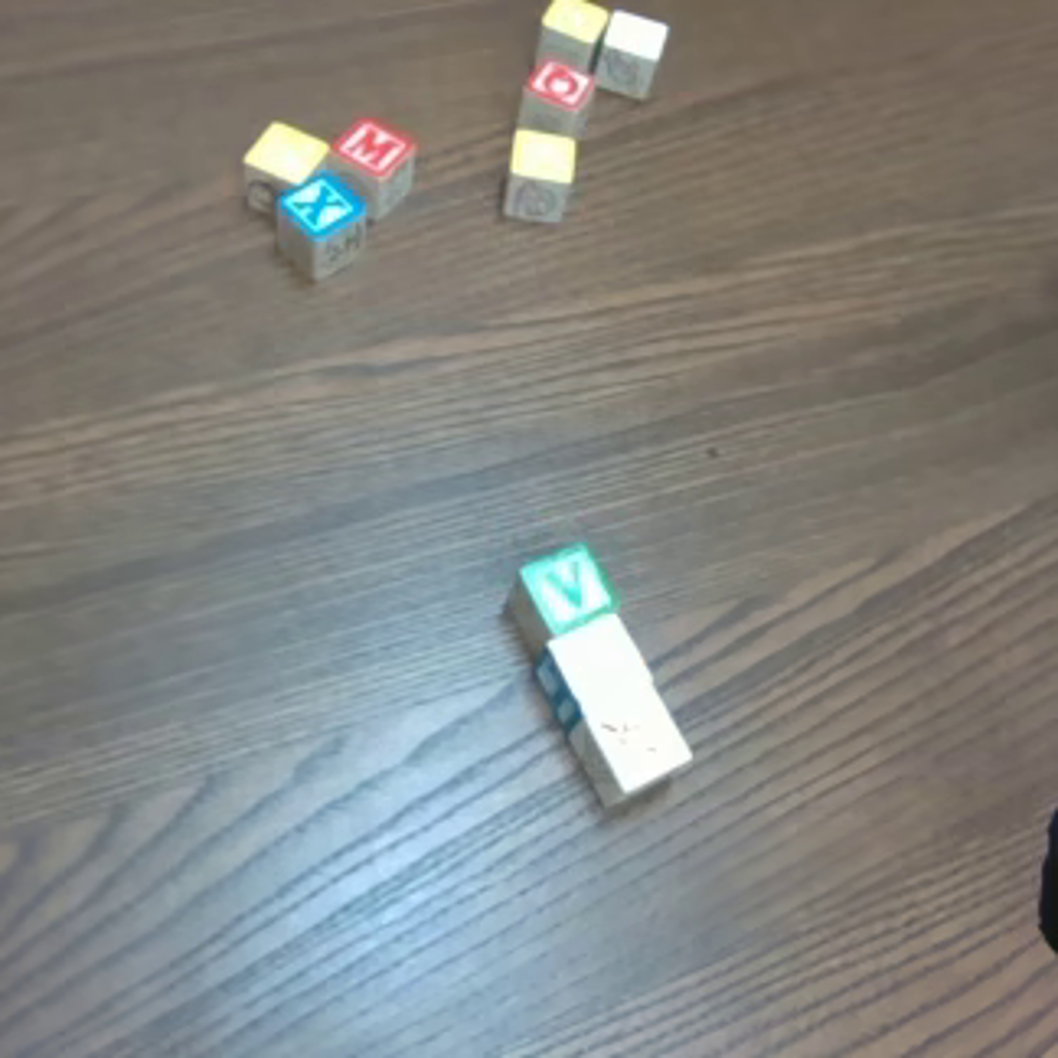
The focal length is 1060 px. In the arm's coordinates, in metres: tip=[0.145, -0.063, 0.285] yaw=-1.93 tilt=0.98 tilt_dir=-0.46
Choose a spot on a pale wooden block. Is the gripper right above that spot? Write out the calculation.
Pale wooden block: pixel (321, 213)
Spot straight below the gripper: (347, 1009)
Offset right in the image: about -0.036 m
Offset up in the image: about 0.315 m
Image right, in the arm's axes = (cos(yaw), sin(yaw)) = (cos(-1.93), sin(-1.93)) = (-0.352, -0.936)
Image up, in the arm's axes = (-sin(yaw), cos(yaw)) = (0.936, -0.352)
Move = offset right * image right + offset up * image up = -0.036 * (-0.352, -0.936) + 0.315 * (0.936, -0.352) = (0.308, -0.077) m
Goal = tip + move = (0.145, -0.063) + (0.308, -0.077) = (0.453, -0.140) m
Length of the move = sqrt(0.308^2 + (-0.077)^2) = 0.317 m
Lined up (within 0.02 m)? 0.317 >= 0.02, so no
